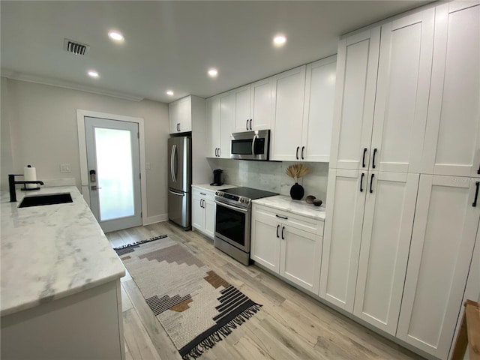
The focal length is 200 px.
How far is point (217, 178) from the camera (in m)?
3.767
